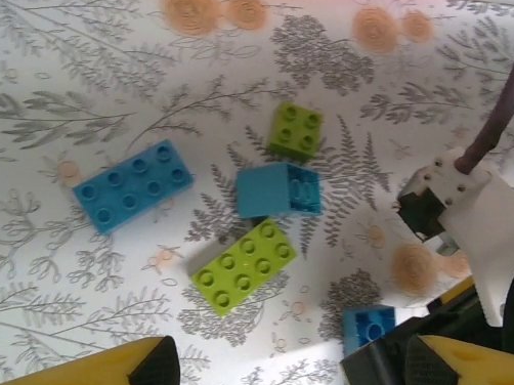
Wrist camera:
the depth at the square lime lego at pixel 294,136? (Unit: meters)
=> Its depth is about 0.272 m.
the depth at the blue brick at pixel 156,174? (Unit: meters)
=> Its depth is about 0.243 m.
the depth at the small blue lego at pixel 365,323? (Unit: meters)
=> Its depth is about 0.269 m.
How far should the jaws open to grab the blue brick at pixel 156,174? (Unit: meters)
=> 0.032 m
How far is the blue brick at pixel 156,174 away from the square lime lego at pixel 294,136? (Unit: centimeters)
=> I get 9.4 cm.
